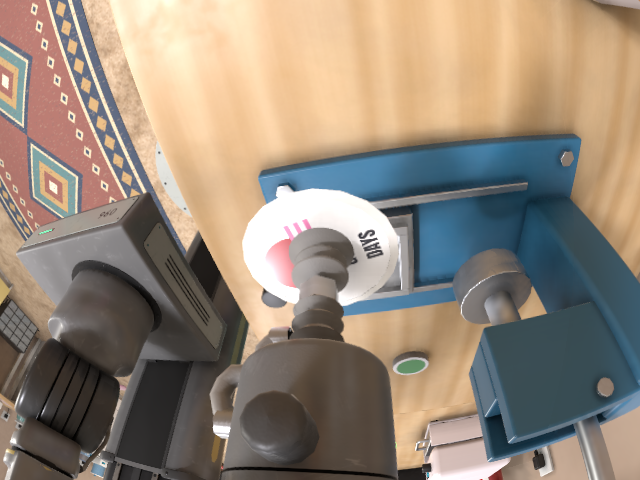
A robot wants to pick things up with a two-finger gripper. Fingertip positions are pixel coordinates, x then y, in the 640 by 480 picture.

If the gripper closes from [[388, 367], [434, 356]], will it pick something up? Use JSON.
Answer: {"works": true}

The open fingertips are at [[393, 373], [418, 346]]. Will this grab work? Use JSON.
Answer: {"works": true}

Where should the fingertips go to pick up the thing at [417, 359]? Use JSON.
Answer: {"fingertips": [[385, 365], [434, 356]]}

